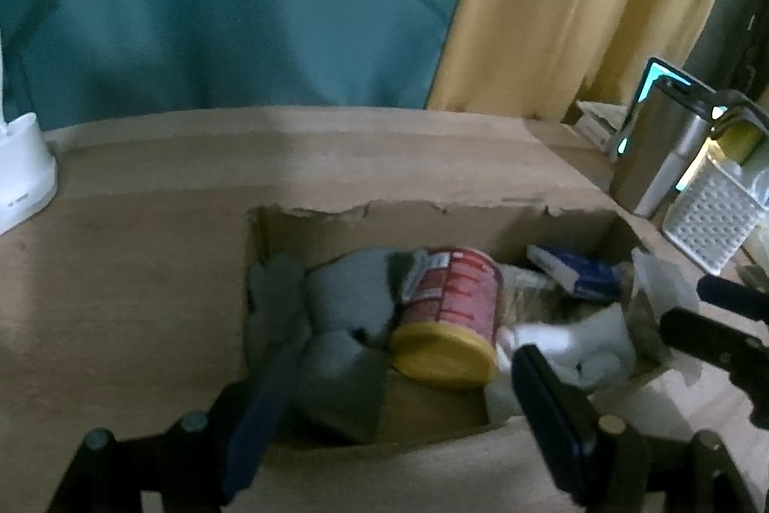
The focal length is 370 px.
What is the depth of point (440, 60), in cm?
40.6
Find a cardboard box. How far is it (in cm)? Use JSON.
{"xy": [417, 411], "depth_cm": 19.0}
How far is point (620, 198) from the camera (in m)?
0.384
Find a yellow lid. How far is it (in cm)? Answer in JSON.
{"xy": [450, 356], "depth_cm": 17.4}
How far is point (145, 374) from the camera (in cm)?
17.1
